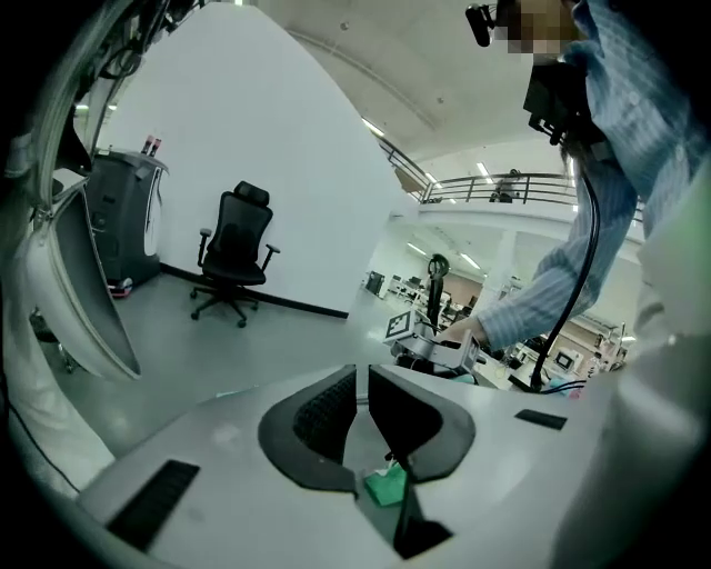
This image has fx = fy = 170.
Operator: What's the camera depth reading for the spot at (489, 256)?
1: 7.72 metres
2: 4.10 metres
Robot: 2
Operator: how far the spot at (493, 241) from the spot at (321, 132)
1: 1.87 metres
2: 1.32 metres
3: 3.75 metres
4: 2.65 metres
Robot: 3
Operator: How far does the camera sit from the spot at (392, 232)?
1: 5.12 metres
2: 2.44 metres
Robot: 1
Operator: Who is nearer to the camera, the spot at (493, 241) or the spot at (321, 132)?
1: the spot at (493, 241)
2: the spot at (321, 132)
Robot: 2
